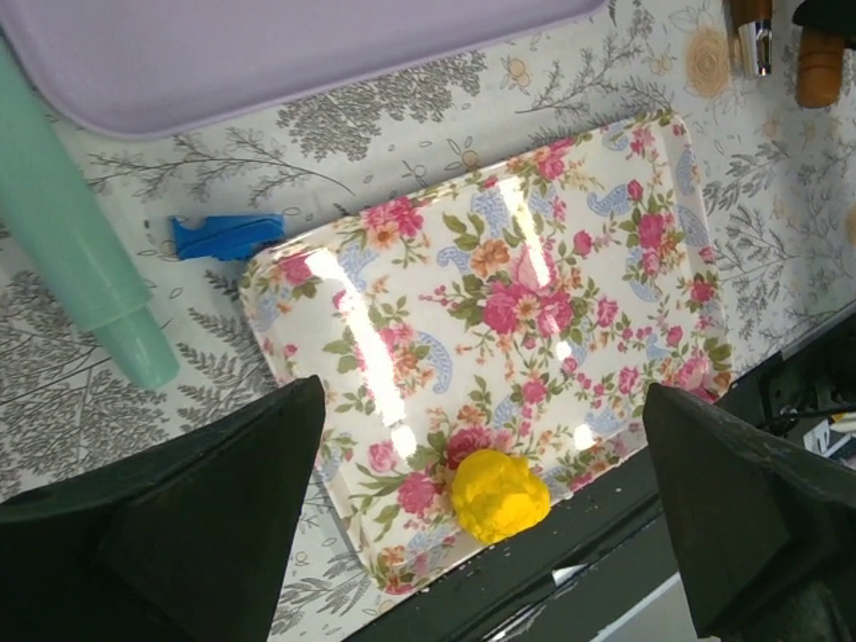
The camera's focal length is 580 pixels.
> Determine whether the gripper lies to the right or left of the small blue clip in image coordinates.
Right.
> right or left: which way should the pale green rolling pin be moved, in this photo, to come into line with the gripper?
Right.
